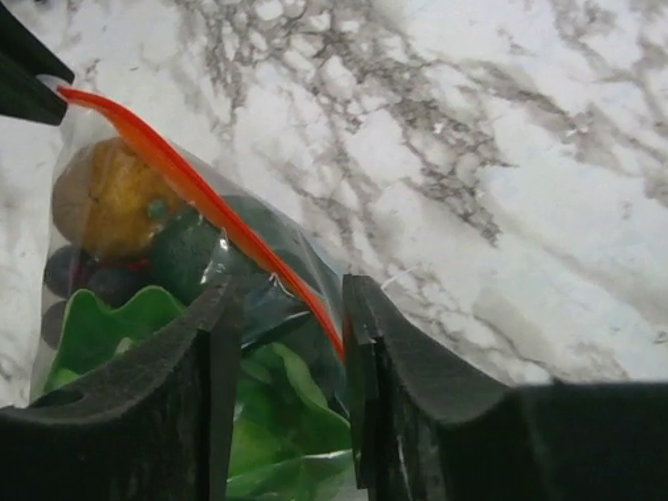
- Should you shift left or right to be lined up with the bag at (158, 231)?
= left
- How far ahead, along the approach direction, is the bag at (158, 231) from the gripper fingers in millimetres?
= 53
